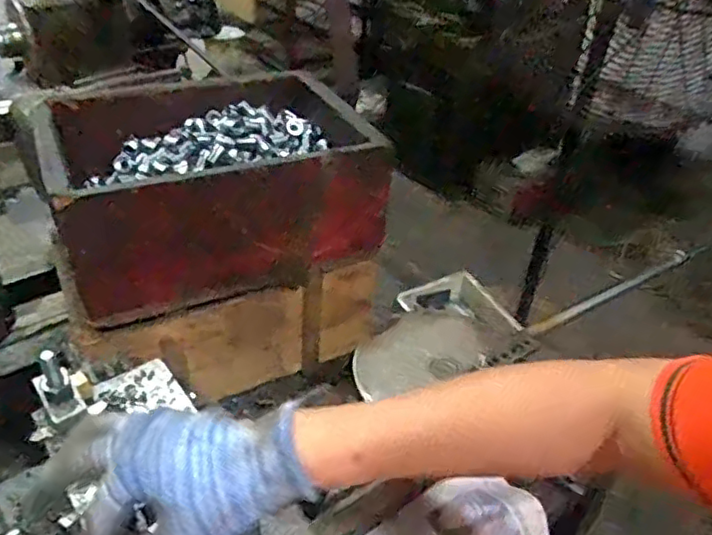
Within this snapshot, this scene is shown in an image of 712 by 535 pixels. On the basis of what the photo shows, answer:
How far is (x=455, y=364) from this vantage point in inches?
26.08

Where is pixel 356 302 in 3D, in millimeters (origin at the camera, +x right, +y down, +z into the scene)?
(1, 45, 804)

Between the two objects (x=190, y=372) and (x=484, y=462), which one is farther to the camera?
(x=190, y=372)

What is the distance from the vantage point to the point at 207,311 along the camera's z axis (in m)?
0.704

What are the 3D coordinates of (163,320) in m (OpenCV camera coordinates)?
(-0.210, 0.058, 0.682)

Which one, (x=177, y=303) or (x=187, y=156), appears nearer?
(x=177, y=303)

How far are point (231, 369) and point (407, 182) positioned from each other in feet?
1.429

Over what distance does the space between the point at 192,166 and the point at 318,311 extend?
0.766ft

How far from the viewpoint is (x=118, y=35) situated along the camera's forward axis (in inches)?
46.86

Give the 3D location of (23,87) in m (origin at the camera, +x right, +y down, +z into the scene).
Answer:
(-0.665, -0.360, 1.250)

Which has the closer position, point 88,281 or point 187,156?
point 88,281

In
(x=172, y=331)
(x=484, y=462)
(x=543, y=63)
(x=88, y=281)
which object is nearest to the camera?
(x=484, y=462)

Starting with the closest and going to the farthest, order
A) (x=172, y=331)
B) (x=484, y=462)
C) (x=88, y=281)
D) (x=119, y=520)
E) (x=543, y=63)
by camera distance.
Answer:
1. (x=119, y=520)
2. (x=484, y=462)
3. (x=88, y=281)
4. (x=172, y=331)
5. (x=543, y=63)

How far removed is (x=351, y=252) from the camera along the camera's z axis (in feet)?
2.457

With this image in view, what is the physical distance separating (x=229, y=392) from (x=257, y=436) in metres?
0.437

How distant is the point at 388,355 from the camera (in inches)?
26.21

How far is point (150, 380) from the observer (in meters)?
0.555

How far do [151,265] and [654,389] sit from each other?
491mm

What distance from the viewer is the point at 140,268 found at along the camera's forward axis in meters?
0.647

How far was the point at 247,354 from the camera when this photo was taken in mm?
763

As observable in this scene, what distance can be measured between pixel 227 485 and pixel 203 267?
38.4 centimetres

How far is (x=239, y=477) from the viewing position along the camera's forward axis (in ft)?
1.071

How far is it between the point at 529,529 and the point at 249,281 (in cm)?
40.3
